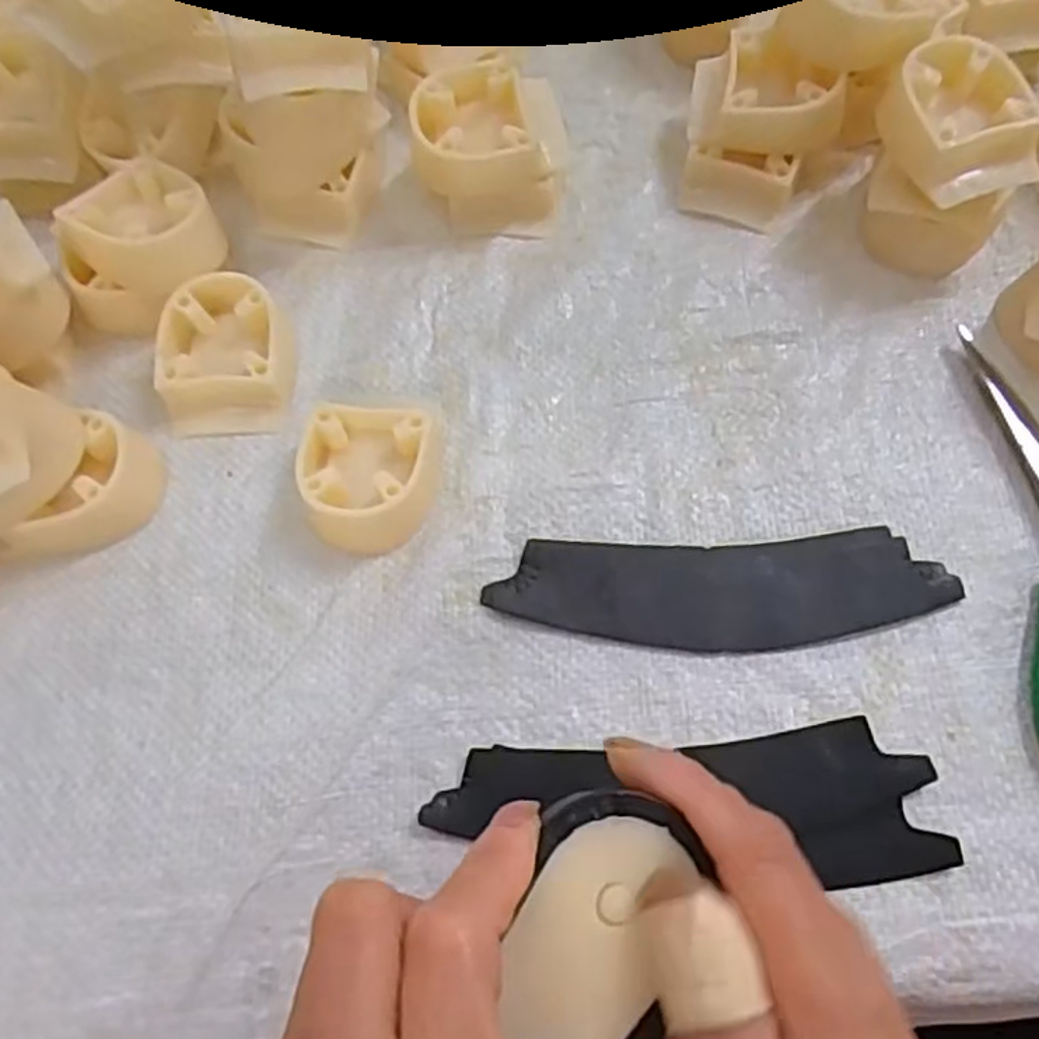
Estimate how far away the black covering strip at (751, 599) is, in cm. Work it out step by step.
Edges: (482, 605), (963, 584)
True span ≈ 16.7 cm
Span in the image = √((963 - 482)² + (605 - 584)²) = 481 px
Focal length ≈ 860 px
Depth = focal length × true span / span in the image = 860 × 16.7 / 481 = 29.9 cm
